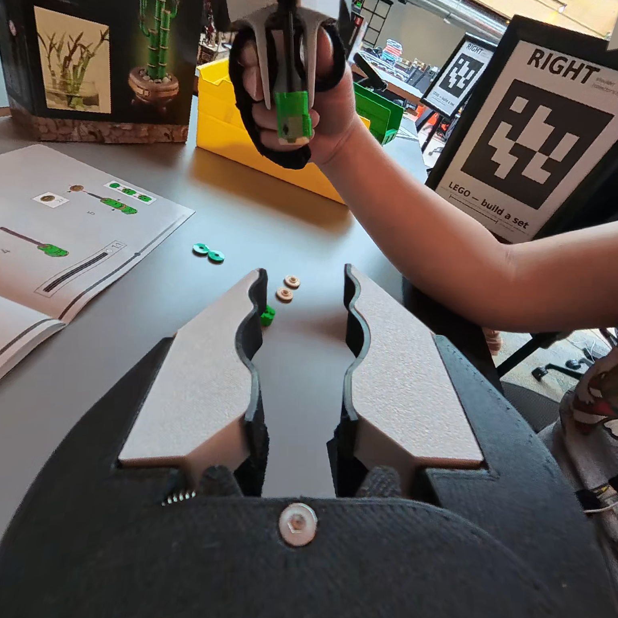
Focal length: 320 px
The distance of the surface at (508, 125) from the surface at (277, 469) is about 63.2 cm.
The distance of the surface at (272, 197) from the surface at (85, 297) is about 30.1 cm.
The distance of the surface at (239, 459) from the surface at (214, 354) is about 2.7 cm.
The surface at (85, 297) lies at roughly 22.6 cm from the camera.
